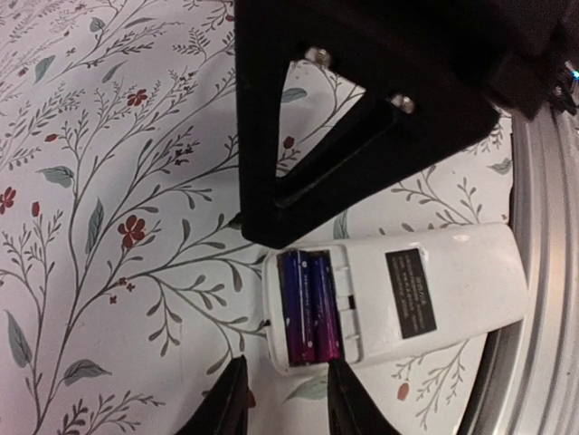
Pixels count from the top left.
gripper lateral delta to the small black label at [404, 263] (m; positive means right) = 0.049
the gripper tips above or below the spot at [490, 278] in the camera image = below
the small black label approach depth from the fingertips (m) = 0.040
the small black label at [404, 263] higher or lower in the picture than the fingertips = higher
